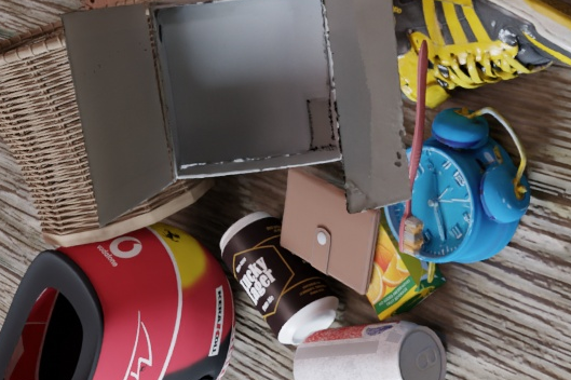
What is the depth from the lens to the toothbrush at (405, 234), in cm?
79.8
